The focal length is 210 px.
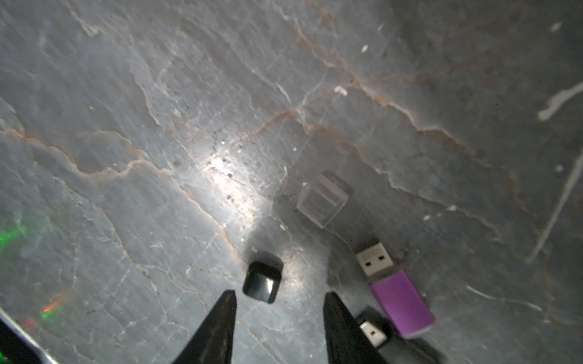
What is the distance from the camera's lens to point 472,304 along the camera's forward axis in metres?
0.099

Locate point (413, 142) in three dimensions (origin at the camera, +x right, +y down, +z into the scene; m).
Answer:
(0.046, -0.014, 0.082)

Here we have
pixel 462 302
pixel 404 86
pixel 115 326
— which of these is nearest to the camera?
pixel 404 86

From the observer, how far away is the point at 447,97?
7.6cm

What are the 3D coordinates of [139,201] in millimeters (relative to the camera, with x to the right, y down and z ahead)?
(-75, 9, 101)

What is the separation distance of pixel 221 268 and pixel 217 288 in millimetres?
13

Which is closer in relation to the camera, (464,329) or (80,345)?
(464,329)

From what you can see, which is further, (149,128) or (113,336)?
(113,336)

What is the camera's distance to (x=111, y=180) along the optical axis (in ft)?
0.324

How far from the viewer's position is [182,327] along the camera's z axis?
12.3 centimetres

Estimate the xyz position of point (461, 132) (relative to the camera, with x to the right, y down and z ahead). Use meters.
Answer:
(0.062, -0.017, 0.079)

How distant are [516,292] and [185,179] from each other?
0.154 meters

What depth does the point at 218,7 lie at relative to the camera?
74 millimetres

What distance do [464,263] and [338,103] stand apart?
84mm

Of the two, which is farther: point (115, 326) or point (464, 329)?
point (115, 326)

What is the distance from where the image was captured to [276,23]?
2.92 inches

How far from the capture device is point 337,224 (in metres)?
0.094

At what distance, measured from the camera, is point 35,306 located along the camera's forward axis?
0.132 meters

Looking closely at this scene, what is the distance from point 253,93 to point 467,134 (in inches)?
3.18

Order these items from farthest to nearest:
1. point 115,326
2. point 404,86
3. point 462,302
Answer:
point 115,326 → point 462,302 → point 404,86

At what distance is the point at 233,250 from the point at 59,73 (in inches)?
4.16

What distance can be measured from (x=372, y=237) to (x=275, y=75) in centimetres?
7.5

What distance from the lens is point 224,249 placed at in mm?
104
